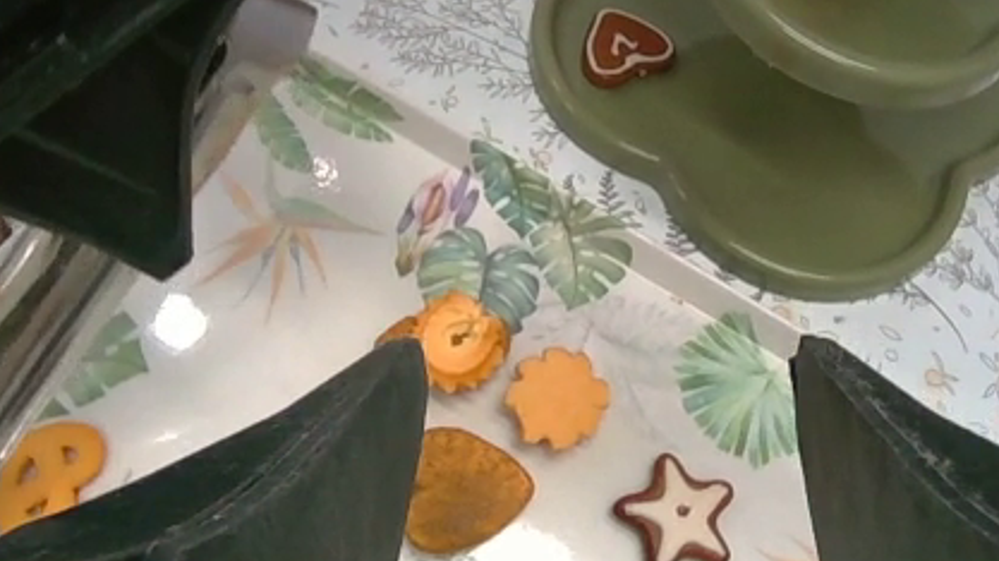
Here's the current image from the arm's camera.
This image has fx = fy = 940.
Right now, the heart biscuit is 36.4 centimeters from the gripper tips.
